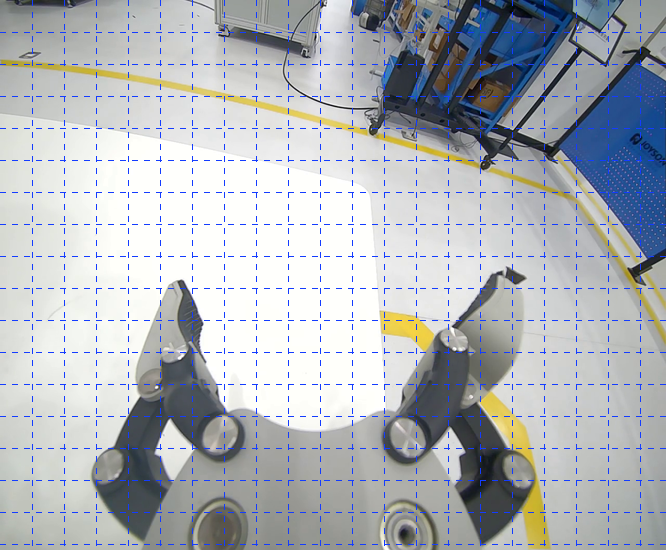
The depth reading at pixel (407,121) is 6.7 feet.
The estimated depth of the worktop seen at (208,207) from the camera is 1.1 feet.
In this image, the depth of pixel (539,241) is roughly 5.1 feet.
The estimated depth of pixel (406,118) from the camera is 6.8 feet.
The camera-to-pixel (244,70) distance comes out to 6.5 feet.
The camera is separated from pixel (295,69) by 7.2 feet.
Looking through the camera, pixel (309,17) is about 7.3 feet away.
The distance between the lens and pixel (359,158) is 5.2 feet.
